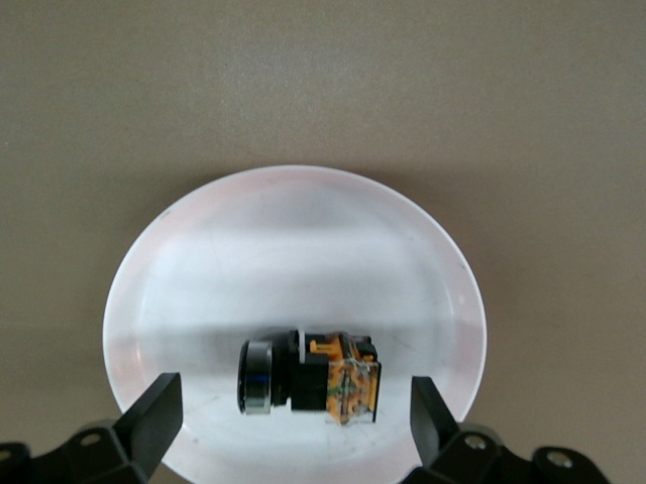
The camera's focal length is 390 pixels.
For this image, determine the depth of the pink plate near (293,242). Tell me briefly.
Looks like 19.2 cm.
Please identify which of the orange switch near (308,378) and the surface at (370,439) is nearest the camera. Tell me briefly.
Closer: the orange switch near (308,378)
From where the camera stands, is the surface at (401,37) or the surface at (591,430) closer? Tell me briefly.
the surface at (401,37)
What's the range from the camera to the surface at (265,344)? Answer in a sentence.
Its depth is about 19.2 cm.
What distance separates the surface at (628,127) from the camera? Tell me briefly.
18.6 cm from the camera.
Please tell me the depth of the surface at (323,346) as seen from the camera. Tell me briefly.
Maybe 19.4 cm.
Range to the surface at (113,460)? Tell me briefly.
Depth: 9.7 cm.
